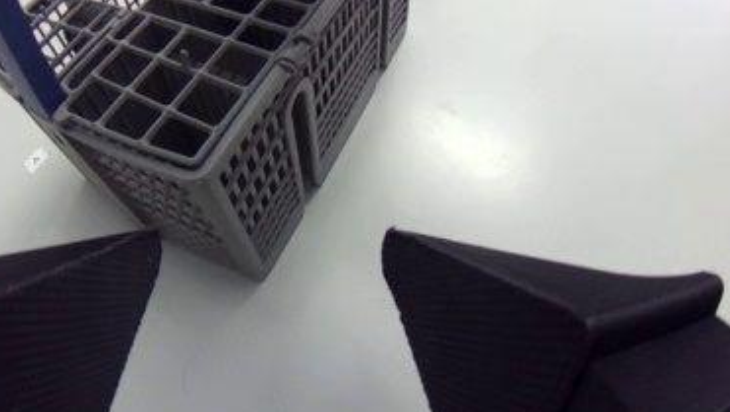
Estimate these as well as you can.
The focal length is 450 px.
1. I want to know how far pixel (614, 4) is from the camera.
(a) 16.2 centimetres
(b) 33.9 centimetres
b
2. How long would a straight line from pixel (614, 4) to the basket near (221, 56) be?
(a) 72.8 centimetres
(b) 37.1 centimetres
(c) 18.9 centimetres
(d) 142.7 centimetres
b
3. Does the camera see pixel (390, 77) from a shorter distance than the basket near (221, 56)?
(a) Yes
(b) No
b
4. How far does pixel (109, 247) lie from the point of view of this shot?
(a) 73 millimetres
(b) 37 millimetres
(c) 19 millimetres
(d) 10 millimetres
a
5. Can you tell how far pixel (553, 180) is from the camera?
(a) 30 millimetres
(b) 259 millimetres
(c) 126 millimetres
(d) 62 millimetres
b
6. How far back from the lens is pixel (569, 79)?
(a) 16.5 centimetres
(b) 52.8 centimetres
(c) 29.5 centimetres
c
